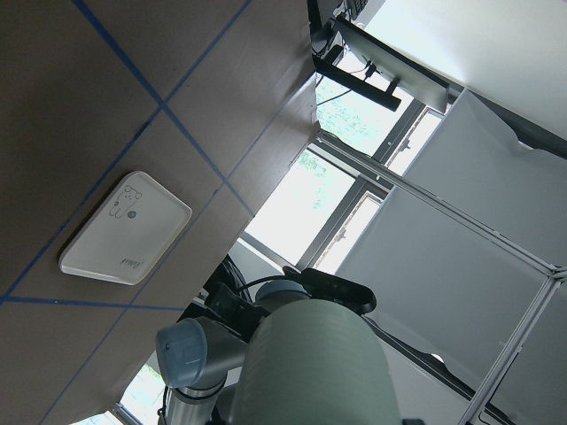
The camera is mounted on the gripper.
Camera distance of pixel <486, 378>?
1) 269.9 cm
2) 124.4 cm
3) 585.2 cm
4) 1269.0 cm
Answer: 2
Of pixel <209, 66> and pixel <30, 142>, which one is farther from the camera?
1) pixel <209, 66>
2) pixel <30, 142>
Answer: 1
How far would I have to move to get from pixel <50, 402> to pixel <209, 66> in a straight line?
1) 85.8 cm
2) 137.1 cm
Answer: 1
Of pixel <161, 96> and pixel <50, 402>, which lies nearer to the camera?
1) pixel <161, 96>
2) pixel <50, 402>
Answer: 1
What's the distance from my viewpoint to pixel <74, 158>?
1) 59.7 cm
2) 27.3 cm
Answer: 1
